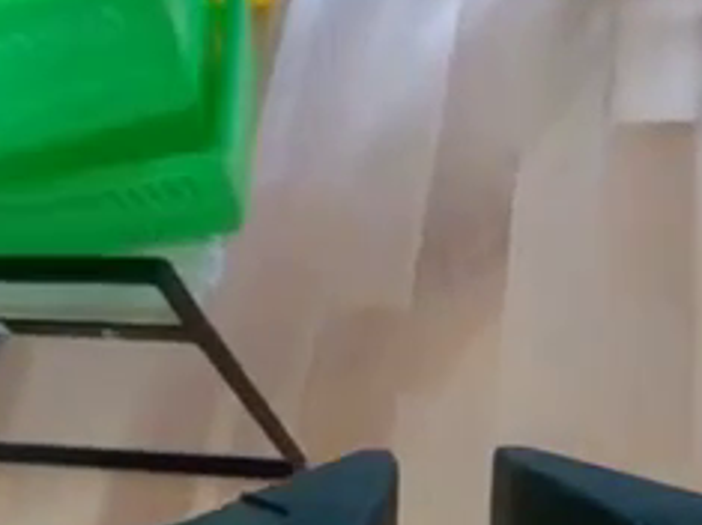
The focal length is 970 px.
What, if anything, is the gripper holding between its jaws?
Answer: The gripper isn't holding anything; its jaws are open and empty.
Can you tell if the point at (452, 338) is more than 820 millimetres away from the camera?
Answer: No
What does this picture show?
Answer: A gripper's dark jaws point over a pale wood-look floor, with a bright green plastic container and a dark metal frame on the left.
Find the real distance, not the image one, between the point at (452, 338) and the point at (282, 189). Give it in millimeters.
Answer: 147
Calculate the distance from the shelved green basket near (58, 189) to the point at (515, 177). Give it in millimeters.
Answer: 286
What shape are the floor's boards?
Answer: Long rectangles
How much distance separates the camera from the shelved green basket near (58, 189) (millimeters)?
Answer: 337
